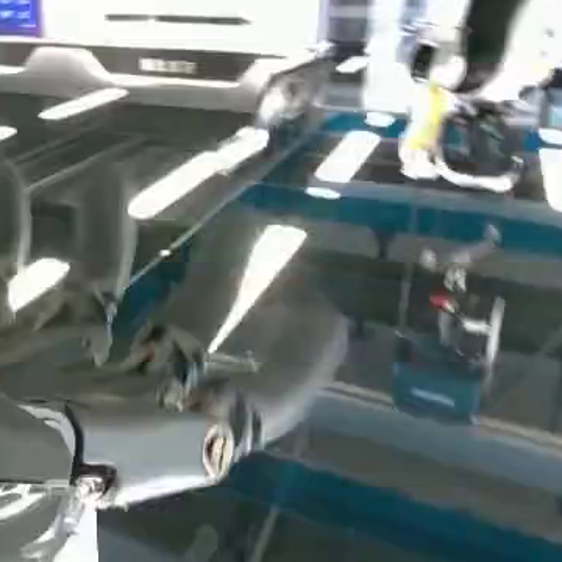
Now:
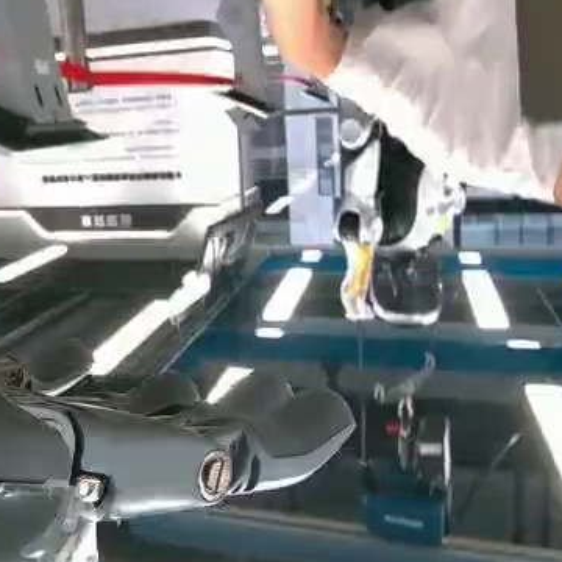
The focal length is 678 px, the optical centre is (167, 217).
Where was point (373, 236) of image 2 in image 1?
[450, 78]
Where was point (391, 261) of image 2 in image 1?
[466, 115]
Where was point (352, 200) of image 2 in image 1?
[430, 32]
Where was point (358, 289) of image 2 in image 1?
[422, 143]
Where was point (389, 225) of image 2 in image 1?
[472, 67]
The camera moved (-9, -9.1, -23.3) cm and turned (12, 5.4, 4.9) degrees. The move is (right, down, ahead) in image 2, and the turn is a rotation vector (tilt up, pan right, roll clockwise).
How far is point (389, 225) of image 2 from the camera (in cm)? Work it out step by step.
Same point in image 1: (472, 67)
Lens distortion: small
Corrected for the turn = (472, 67) rotated by (-12, -5.4, -4.9) degrees = (384, 193)
Parallax in y = 193 - 225 = -32 px
Pixels from centre = 193 - 217 = -24 px
Depth = (focal length × move down - pixels from centre × move ahead) / parallax = (678 × (-9.1) - (-24) × (-23.3)) / (-32) = (-6169.8 - 559.2) / (-32) = -6729 / (-32) = 210.3 cm
